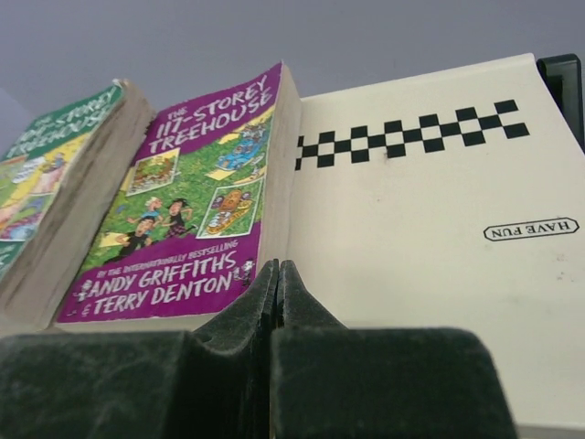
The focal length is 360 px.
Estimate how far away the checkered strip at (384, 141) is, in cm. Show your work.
Physical size ≈ 13.9 cm
Edges: (299, 156), (501, 121)
Apparent size = √((501 - 299)² + (156 - 121)²) = 205 px
Depth = focal length × physical size / apparent size = 360 × 13.9 / 205 = 24.4 cm
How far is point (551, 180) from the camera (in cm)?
19.3
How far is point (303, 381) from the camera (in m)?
0.031
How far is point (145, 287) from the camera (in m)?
0.196
